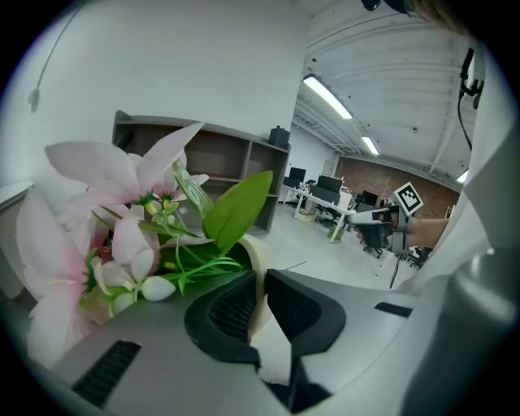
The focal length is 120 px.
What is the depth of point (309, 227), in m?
2.787
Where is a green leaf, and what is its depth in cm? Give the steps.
Position in the image: (236, 211)
Edges: (211, 237), (271, 171)
Apparent size = sqrt((271 - 211)**2 + (237 - 171)**2) = 89 px
True size ~ 8.0 cm
Distance from the camera = focal length * true size / apparent size = 120 * 8.0 / 89 = 10.8 cm
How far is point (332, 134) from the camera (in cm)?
318.7
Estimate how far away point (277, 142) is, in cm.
65.0
